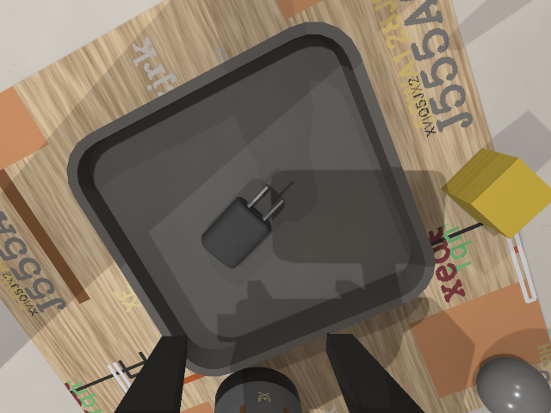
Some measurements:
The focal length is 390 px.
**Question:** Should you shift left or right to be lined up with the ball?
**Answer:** Right.

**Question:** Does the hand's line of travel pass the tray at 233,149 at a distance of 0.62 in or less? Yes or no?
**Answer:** No.

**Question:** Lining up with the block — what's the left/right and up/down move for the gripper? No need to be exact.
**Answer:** 6 in right, 1 in up.

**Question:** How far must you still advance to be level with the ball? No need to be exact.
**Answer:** Roughly 4 in.

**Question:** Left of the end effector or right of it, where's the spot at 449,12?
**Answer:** Right.

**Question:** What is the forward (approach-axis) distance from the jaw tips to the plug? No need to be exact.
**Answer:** Roughly 5 in.

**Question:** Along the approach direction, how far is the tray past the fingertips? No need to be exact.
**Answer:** Roughly 6 in.

